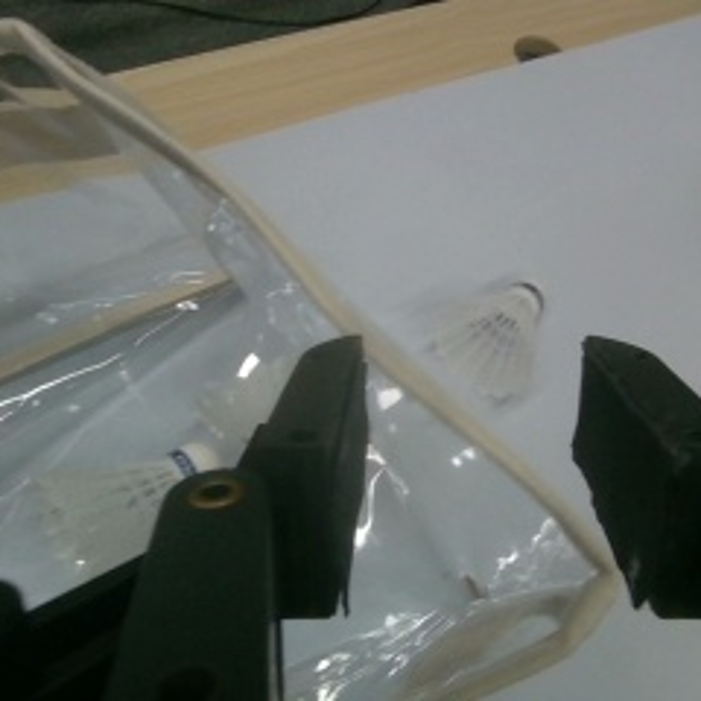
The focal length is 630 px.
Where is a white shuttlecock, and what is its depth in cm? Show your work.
Location: (486, 337)
Edges: (466, 304), (532, 361)
Span in the image = √((532 - 466)² + (361 - 304)²) = 87 px
Real span ≈ 5.5 cm
Depth = focal length · real span / span in the image = 630 · 5.5 / 87 = 39.8 cm
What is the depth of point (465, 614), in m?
0.319
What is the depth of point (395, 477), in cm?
34.4
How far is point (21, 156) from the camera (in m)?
0.253
